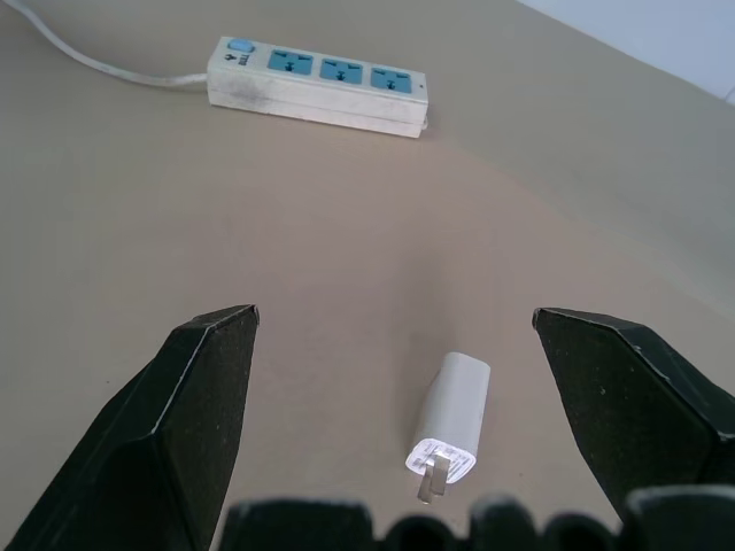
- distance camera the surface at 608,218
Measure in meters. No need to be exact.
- Roughly 0.38 m from the viewpoint.
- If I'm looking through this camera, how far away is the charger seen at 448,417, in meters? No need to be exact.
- Somewhere near 0.21 m.
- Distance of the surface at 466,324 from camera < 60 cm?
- Yes
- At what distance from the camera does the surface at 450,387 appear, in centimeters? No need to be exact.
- 22 cm or so.
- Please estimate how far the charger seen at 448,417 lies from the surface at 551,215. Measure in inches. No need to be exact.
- Approximately 9 in.
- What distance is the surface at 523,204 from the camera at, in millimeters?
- Somewhere near 365 mm.
